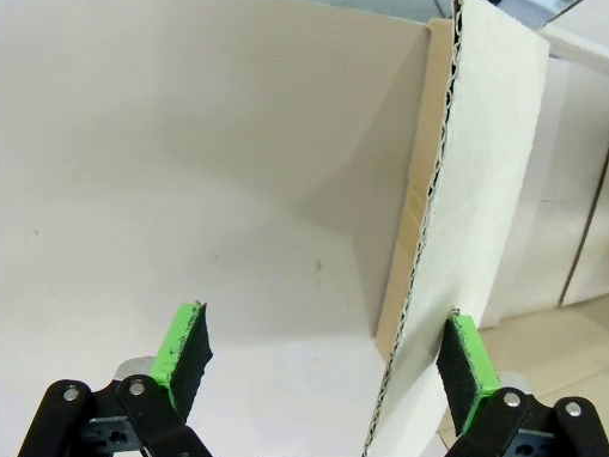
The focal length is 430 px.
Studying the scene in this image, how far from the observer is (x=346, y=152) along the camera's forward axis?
10.72 inches

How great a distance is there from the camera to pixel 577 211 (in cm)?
35.8

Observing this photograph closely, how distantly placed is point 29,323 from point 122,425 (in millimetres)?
228

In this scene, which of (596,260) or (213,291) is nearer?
(213,291)

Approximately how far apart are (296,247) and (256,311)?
0.058 metres

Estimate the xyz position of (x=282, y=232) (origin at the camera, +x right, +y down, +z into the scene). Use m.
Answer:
(-0.014, 0.003, 0.286)

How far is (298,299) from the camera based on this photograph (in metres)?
0.314

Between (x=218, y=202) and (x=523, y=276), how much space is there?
0.287m

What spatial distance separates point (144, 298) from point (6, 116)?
149mm

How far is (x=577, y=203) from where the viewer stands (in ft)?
1.158

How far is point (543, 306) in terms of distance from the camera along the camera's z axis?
1.318 ft

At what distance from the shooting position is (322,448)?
41.0cm

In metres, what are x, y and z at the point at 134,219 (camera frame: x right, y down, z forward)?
(-0.105, -0.005, 0.254)

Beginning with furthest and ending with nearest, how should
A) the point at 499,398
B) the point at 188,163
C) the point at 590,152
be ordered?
the point at 590,152
the point at 188,163
the point at 499,398

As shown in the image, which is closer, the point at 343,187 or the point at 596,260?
the point at 343,187

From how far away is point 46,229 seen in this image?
0.240 metres

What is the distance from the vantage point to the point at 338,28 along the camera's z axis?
235mm

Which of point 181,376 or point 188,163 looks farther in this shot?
point 188,163

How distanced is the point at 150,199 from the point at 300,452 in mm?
306

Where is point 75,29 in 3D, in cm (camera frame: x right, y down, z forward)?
(-12.4, -10.8, 19.5)

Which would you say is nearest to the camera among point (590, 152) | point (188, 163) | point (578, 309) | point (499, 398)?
point (499, 398)

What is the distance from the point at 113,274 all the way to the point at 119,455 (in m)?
0.202

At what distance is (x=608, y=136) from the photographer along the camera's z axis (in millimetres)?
330
